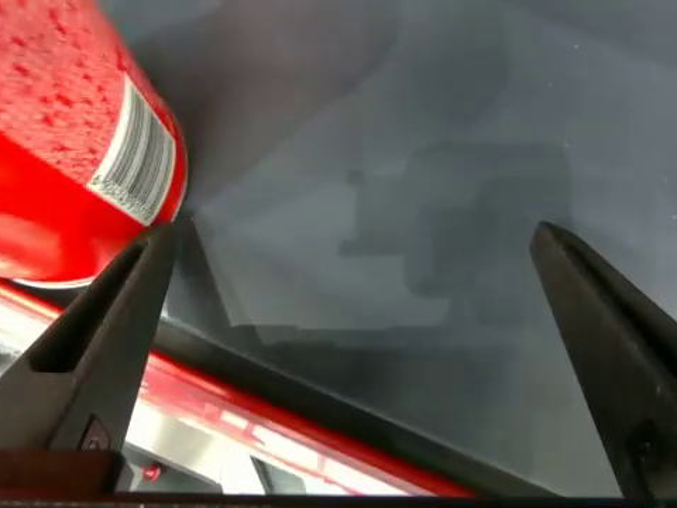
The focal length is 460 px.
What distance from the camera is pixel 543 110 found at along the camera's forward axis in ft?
0.494

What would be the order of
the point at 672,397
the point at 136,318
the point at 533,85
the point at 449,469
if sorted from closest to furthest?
the point at 672,397 → the point at 136,318 → the point at 449,469 → the point at 533,85

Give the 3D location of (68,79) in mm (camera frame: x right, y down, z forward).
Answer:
(-47, -30, 78)

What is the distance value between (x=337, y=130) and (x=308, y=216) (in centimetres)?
2.9

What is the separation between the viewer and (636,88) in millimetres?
155

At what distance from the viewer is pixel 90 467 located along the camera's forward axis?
0.061 metres

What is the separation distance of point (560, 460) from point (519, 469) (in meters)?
0.011

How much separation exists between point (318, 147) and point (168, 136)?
0.045 metres

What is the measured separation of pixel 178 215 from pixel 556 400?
0.118 metres

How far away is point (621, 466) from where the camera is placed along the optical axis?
3.49 inches

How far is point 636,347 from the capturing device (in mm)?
85

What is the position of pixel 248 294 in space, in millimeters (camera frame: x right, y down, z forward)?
(-25, 11, 129)

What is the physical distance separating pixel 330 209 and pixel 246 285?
0.109 ft

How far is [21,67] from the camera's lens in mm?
69

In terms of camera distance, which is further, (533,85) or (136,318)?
(533,85)

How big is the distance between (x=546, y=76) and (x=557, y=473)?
0.392 feet

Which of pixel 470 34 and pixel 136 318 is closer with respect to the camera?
pixel 136 318

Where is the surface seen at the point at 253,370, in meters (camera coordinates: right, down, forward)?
(-0.024, 0.032, 0.128)

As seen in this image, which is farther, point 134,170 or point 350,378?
point 350,378

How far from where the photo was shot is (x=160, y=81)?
14.2 centimetres

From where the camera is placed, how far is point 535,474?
12.7 centimetres

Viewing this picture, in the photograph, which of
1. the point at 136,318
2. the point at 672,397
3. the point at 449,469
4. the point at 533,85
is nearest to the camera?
the point at 672,397

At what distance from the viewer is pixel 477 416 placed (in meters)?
0.128
